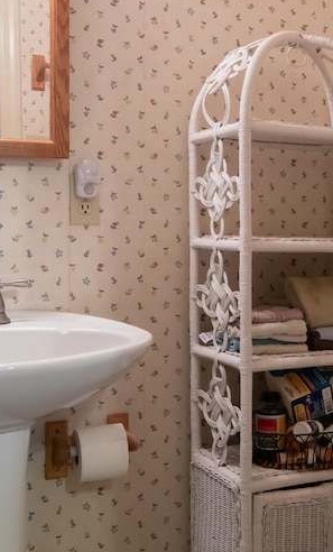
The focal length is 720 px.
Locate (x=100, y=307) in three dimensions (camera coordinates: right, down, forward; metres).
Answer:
(-0.16, 0.08, 1.76)

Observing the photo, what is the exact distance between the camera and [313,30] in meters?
2.03

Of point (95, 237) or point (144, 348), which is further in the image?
point (95, 237)

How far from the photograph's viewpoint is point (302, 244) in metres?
1.65

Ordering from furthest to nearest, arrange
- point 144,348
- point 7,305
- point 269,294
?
1. point 269,294
2. point 7,305
3. point 144,348

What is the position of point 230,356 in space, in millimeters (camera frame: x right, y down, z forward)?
(144, 180, 1658)

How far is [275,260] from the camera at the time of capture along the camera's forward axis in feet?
6.46

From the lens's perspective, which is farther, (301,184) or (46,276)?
(301,184)

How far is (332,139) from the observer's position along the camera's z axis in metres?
1.74

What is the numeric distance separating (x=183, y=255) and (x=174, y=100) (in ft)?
1.31

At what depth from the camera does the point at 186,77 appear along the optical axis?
6.03ft

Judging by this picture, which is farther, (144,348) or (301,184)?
(301,184)

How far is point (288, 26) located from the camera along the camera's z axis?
1985 millimetres

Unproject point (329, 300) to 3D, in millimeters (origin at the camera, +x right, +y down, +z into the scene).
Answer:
(395, 56, 1782)

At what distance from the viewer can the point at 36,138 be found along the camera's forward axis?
1626 millimetres

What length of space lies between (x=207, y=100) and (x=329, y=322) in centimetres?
65

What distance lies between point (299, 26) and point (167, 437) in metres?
1.18

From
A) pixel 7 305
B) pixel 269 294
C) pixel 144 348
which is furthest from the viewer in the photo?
pixel 269 294

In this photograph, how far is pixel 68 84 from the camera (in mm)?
1667

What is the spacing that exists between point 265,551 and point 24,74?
1192 mm

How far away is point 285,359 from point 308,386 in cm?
14

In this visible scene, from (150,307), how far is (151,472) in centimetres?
41

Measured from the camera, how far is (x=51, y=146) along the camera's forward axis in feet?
5.36
